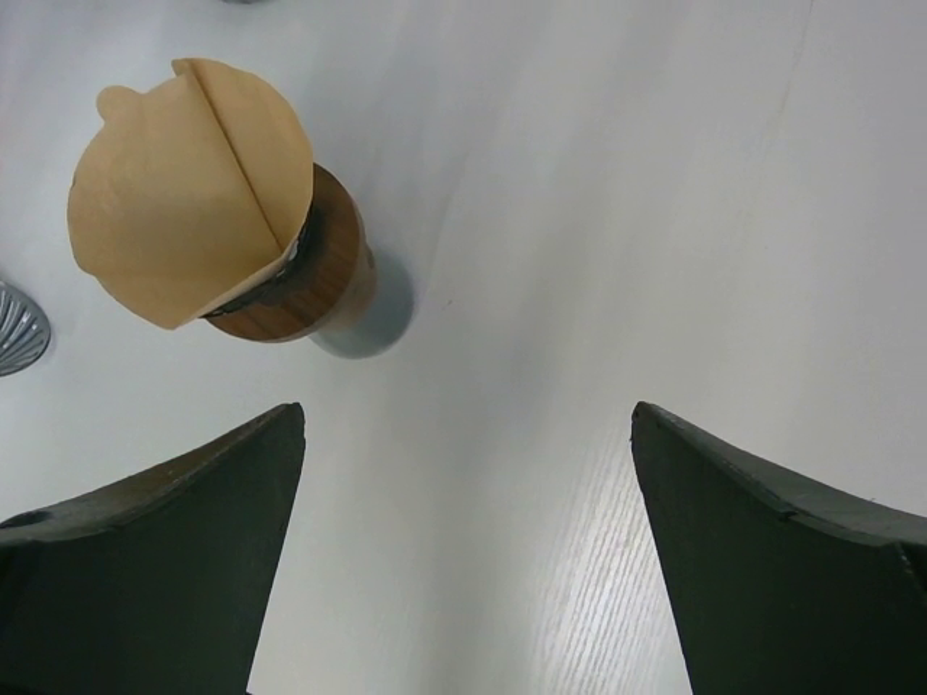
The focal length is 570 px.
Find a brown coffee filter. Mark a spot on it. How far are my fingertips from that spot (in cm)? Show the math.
Where the fingertips would meet: pixel (465, 415), depth ≈ 14.9 cm
Brown coffee filter: pixel (191, 196), depth ≈ 25.6 cm
Ahead = object depth − fingertip depth = 25.6 − 14.9 = 10.7 cm
Right of the fingertips ≈ -12.6 cm
Down from the fingertips ≈ -8.8 cm
Straight-line distance = √(ahead² + right² + down²) = √(10.7² + (-12.6)² + (-8.8)²) = 18.7 cm
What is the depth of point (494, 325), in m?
0.412
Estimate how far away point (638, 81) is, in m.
0.419
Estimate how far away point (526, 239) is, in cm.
41.6
